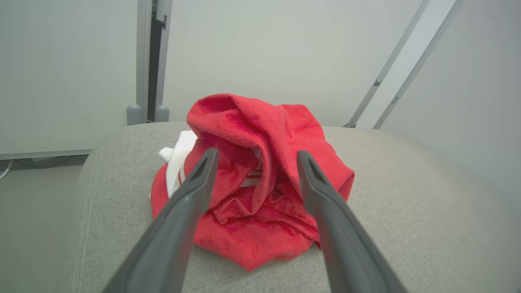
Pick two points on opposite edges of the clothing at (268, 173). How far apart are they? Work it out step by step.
Actual size ≈ 13.2 cm
Opposite edges: (262, 264), (273, 105)
Apparent size = √((273 − 262)² + (264 − 105)²) = 159 px
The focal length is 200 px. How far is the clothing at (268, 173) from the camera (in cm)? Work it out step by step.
Depth = focal length × actual size / apparent size = 200 × 13.2 / 159 = 16.6 cm
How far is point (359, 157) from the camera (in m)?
0.444
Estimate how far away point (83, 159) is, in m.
0.663
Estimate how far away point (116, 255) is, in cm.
17.6
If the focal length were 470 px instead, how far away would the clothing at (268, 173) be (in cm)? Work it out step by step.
Depth = focal length × actual size / apparent size = 470 × 13.2 / 159 = 39.0 cm
